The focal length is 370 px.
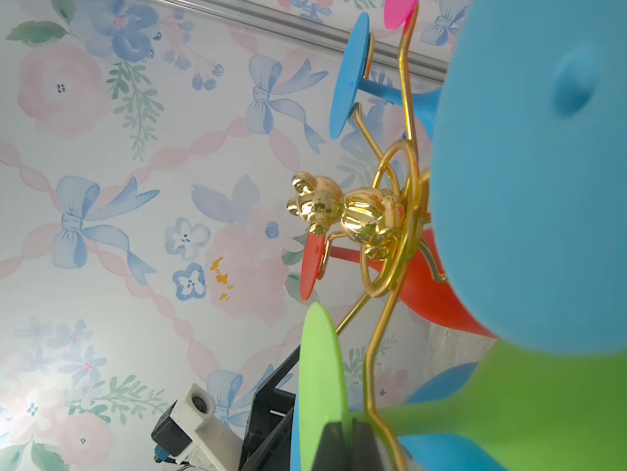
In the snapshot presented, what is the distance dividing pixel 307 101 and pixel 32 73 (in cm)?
45.9

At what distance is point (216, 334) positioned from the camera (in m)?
0.69

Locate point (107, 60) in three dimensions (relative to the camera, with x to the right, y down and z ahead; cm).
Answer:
(-35.5, -28.6, 68.1)

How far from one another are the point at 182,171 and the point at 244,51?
243mm

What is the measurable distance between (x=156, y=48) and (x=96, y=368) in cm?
52.9

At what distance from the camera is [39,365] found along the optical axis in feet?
2.12

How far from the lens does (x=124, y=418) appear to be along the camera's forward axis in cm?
66.9

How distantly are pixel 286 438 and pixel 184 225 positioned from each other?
0.45m

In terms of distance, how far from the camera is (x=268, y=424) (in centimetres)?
38.6

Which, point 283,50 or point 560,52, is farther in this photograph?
point 283,50

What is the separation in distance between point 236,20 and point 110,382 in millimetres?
636

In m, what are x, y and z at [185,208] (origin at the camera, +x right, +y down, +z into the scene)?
(-0.224, -0.045, 0.687)

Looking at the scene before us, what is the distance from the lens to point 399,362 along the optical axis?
74.8cm

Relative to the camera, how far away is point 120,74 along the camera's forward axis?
68.3 cm

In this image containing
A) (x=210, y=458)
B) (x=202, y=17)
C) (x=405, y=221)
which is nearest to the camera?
(x=405, y=221)

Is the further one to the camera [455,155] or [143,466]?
[143,466]

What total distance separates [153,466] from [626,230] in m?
0.81

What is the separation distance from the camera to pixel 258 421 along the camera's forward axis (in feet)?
1.27

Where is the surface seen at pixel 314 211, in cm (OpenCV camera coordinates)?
(0.1, -1.0, 15.9)

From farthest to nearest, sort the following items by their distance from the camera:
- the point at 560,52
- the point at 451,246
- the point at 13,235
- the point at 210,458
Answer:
the point at 13,235
the point at 210,458
the point at 451,246
the point at 560,52

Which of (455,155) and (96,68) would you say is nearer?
(455,155)

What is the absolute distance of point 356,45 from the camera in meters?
0.23

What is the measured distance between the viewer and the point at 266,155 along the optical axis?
71.7 centimetres
